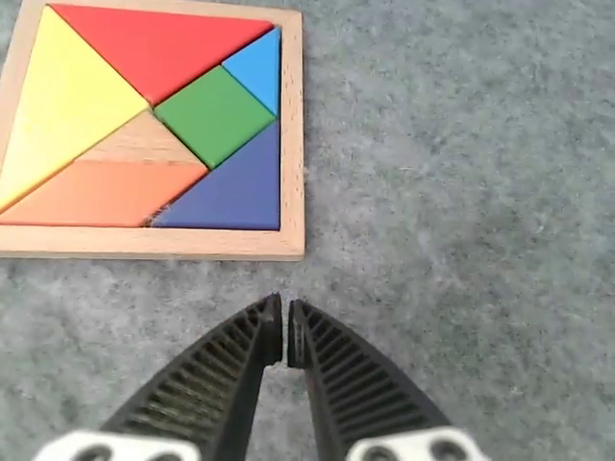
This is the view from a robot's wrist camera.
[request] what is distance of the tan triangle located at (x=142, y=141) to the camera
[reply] Estimated at 6.9 in.
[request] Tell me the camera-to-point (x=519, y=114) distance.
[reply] 7.7 in from the camera.
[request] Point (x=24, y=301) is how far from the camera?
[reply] 6.0 in from the camera.
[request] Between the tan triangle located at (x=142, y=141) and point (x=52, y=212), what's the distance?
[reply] I'd say 1.7 in.
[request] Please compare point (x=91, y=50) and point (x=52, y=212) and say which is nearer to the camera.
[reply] Should be point (x=52, y=212).
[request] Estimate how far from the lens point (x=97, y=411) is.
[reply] About 5.7 in from the camera.
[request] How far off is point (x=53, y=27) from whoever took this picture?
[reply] Its depth is about 7.4 in.
